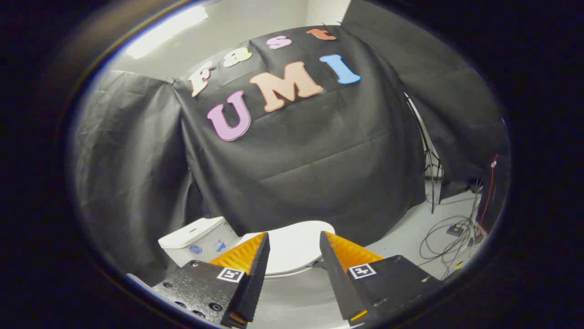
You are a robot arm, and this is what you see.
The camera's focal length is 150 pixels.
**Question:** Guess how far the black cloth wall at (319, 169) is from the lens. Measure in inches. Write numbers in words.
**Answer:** thirty-two inches

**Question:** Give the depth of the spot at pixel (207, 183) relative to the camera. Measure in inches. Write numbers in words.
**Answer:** thirty-five inches

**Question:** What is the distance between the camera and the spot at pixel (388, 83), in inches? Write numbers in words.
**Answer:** twenty-six inches

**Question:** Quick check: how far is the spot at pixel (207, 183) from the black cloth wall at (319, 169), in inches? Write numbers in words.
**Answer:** thirty inches

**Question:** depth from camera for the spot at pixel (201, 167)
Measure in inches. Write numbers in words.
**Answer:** thirty-five inches

